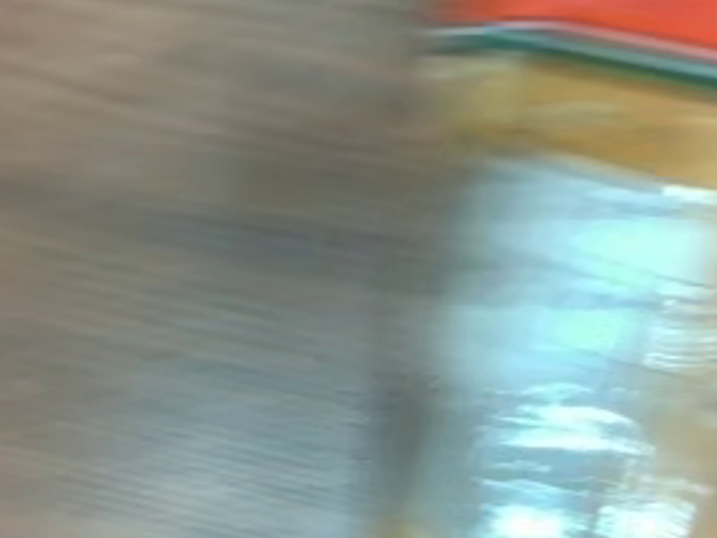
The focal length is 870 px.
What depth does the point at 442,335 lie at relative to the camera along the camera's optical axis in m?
0.20

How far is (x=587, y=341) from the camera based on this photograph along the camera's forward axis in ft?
0.64

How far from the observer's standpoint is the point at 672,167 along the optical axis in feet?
0.60

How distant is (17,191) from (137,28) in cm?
4.8

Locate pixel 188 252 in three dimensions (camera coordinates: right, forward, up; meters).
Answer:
(-0.039, 0.198, 0.004)

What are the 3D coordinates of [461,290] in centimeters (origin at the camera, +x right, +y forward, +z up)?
(2.2, 19.5, -0.5)

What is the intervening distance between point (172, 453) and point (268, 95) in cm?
9.3

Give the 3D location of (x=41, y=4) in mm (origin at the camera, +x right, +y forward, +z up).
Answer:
(-69, 183, 57)

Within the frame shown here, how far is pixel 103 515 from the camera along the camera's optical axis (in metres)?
0.22

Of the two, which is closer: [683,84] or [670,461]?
[683,84]

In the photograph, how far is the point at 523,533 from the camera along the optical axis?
21.3 cm

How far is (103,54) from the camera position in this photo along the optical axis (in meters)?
0.18

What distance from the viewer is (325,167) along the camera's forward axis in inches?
7.43

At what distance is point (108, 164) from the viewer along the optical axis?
0.19 m

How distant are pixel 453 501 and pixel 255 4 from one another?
12.4cm

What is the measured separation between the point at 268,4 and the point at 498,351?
0.09m

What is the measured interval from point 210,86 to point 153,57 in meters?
0.01

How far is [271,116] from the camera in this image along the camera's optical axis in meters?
0.19

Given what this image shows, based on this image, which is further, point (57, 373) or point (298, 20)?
point (57, 373)

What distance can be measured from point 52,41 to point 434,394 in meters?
0.12

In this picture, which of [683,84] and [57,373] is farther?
[57,373]
